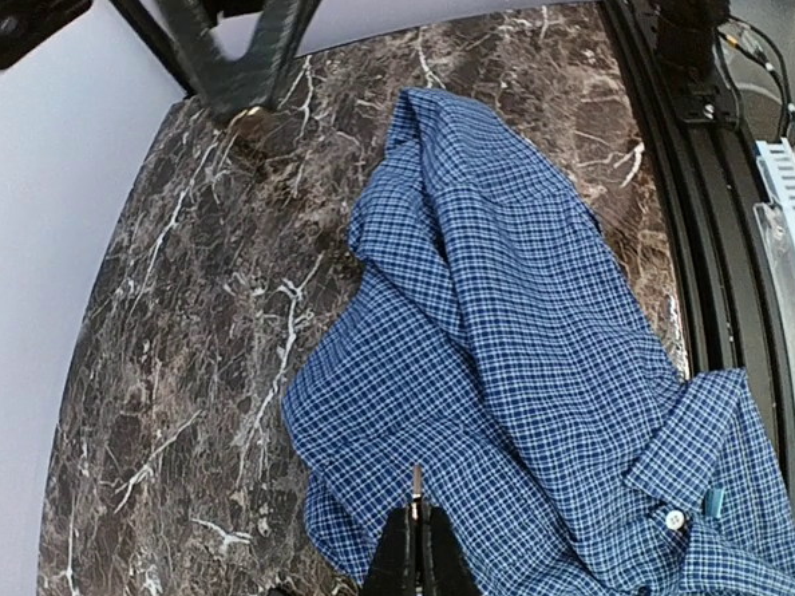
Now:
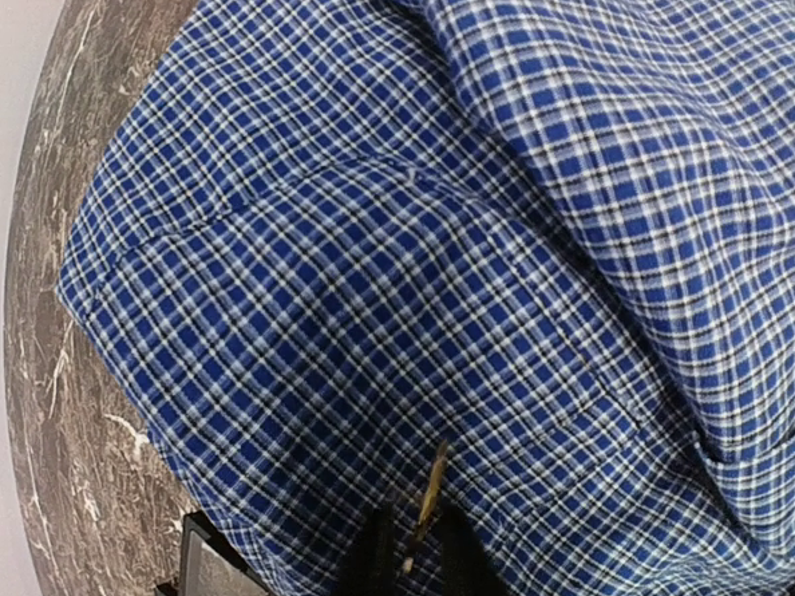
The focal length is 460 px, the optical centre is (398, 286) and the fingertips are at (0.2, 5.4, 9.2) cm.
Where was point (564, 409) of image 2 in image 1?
[516, 522]
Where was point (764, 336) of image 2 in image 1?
[593, 496]
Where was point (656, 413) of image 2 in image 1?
[555, 528]
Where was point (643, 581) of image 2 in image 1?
out of view
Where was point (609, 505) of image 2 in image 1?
[534, 570]
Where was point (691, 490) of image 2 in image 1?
[572, 562]
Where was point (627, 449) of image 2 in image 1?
[542, 544]
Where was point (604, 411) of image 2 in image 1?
[533, 524]
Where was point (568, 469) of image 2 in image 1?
[517, 550]
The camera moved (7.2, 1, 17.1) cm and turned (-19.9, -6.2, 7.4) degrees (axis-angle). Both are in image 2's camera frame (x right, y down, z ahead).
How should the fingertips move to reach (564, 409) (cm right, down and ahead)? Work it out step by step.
In image 1: (516, 522)
Lens distortion: too large to triangulate
Depth ~ 10.7 cm
Right of the camera ~ 4.1 cm
Down from the camera ~ 3.0 cm
Offset = (right, down, depth) - fingertips = (4.1, 3.0, 10.7) - (0.2, 5.4, 9.2) = (3.9, -2.4, 1.5) cm
If I closed now, would that point be between the fingertips? no
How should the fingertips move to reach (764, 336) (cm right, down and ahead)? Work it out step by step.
In image 1: (593, 496)
Lens distortion: too large to triangulate
Depth ~ 8.3 cm
Right of the camera ~ 8.6 cm
Down from the camera ~ 1.2 cm
Offset = (right, down, depth) - fingertips = (8.6, 1.2, 8.3) - (0.2, 5.4, 9.2) = (8.4, -4.2, -0.9) cm
If I closed now, would that point be between the fingertips? no
